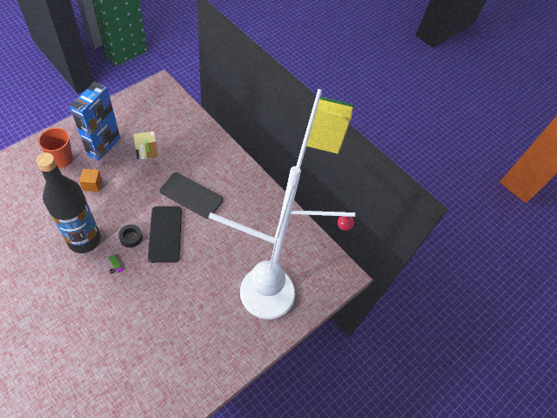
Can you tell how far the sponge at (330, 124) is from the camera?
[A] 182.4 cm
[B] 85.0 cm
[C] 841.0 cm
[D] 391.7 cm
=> B
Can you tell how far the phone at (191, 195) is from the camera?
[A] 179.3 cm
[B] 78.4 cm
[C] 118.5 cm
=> C
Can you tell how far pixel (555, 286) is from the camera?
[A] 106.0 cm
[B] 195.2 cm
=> B
